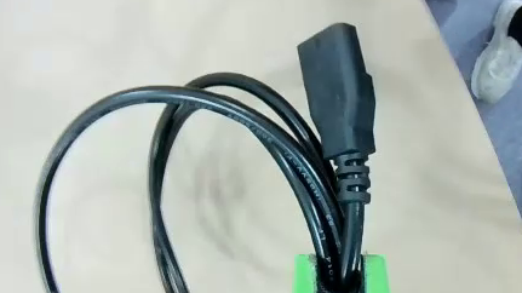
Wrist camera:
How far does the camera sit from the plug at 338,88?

around 14.5 cm

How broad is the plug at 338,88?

around 2.3 cm

